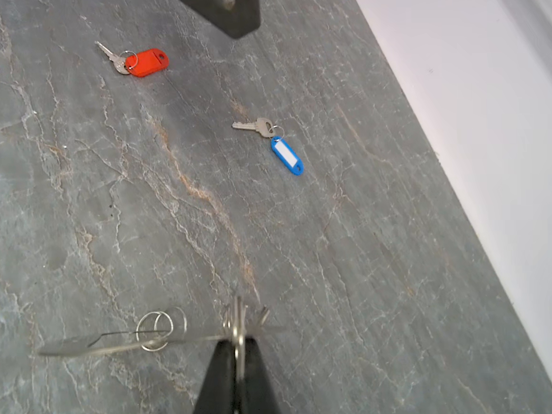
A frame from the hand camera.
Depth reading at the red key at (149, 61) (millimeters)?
About 288mm.
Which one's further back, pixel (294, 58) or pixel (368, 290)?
Pixel (294, 58).
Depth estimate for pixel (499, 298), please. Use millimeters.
About 499mm.
